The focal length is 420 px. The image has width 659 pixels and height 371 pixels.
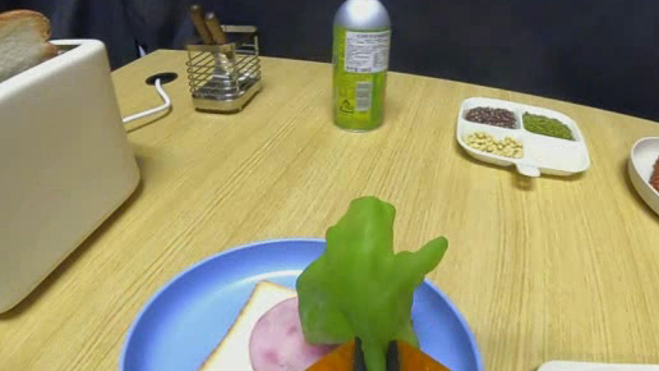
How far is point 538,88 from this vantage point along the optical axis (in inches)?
25.26

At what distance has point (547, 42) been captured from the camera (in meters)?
0.585

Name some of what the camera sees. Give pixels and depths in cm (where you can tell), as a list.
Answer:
- wire holder (224, 69)
- leafy greens (365, 282)
- white toaster (10, 172)
- silver-green bottle (360, 56): 42.2 cm
- pink ham round (280, 344): 21.6 cm
- blue plate (166, 338): 22.6 cm

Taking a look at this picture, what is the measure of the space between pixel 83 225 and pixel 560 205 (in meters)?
0.428

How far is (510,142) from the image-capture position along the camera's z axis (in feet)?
1.429

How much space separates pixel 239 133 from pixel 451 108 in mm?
279

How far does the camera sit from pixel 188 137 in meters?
0.470

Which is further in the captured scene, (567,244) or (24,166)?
(567,244)

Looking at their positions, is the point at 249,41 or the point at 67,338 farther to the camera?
the point at 249,41

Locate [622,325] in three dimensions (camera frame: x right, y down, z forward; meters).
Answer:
(0.212, 0.122, 0.237)

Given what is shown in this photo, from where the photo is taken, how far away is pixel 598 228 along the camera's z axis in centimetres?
32.7

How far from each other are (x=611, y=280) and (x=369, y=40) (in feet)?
1.147

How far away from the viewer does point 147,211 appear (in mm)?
355

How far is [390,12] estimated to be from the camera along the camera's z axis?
2.221ft

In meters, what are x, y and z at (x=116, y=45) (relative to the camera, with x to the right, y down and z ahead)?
(-0.552, -0.397, 0.912)

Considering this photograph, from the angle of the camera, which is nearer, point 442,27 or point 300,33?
point 442,27

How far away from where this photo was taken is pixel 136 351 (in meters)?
0.203

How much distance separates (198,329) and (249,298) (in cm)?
4.0
